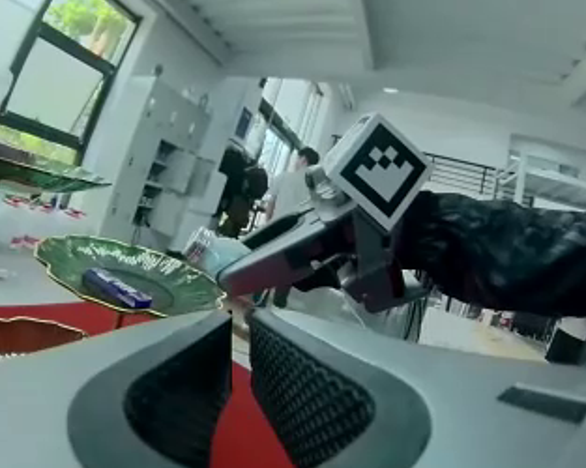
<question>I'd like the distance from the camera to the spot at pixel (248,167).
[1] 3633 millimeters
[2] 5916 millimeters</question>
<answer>[1]</answer>
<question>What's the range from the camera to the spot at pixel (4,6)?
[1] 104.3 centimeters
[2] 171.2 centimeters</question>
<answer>[1]</answer>
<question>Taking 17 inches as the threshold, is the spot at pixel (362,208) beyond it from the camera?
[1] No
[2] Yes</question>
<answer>[1]</answer>
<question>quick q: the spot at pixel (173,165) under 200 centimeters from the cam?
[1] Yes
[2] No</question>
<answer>[2]</answer>
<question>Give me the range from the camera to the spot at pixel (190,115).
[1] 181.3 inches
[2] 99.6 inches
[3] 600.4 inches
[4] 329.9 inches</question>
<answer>[2]</answer>
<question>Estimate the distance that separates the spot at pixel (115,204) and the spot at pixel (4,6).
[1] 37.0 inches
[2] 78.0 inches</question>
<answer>[2]</answer>
